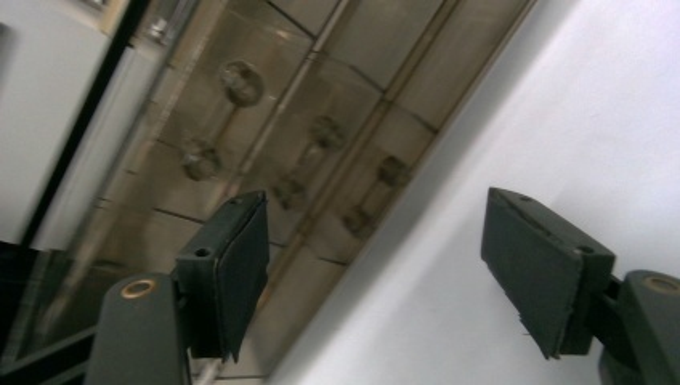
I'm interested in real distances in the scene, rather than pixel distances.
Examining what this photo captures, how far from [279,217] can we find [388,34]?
7.5 centimetres

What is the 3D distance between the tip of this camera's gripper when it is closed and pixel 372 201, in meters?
0.037

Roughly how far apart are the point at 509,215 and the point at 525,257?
0.035 feet

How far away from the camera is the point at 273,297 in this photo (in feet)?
0.498

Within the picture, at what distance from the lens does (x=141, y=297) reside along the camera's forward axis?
61mm

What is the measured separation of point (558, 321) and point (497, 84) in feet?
0.331

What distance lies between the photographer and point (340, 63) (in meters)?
0.113

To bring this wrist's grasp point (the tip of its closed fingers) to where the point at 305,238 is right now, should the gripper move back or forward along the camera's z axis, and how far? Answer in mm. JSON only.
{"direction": "forward", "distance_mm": 30}

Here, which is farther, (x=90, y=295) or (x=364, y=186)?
(x=364, y=186)

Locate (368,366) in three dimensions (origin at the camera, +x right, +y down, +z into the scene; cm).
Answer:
(1.1, 7.1, 14.1)

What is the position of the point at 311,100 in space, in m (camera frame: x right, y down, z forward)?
(-0.009, -0.031, 0.115)

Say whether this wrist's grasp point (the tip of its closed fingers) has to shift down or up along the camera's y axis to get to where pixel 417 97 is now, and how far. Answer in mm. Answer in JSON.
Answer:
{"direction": "up", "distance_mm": 44}

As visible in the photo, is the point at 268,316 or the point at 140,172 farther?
the point at 268,316

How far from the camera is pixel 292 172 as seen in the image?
0.124 meters

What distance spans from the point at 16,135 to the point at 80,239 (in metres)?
1.200

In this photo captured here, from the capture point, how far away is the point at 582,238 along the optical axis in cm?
6.8

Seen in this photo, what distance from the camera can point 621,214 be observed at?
0.098 m

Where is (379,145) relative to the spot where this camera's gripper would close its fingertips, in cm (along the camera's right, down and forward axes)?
(0.6, -2.6, 2.4)

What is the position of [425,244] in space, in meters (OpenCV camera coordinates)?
(0.034, 0.021, 0.140)

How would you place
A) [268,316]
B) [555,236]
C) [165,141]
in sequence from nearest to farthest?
1. [555,236]
2. [165,141]
3. [268,316]

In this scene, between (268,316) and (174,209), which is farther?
(268,316)

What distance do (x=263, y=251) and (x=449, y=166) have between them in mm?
87

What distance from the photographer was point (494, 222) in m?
0.092

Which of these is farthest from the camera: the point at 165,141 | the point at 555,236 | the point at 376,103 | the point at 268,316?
the point at 268,316

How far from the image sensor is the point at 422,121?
0.142m

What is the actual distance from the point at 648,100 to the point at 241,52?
120 mm

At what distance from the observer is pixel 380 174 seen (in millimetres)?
145
